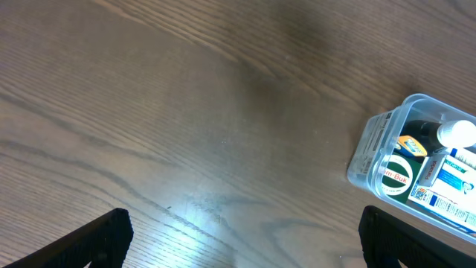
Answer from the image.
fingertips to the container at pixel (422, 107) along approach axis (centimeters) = 20
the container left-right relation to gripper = right
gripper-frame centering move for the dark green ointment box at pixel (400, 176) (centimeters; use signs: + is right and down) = (22, 13)
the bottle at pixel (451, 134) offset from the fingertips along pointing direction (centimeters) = 16
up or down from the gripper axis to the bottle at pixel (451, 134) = down
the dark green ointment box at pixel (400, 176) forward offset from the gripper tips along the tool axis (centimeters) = 20
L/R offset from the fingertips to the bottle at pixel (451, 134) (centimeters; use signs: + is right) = 23
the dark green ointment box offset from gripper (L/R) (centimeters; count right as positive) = 22
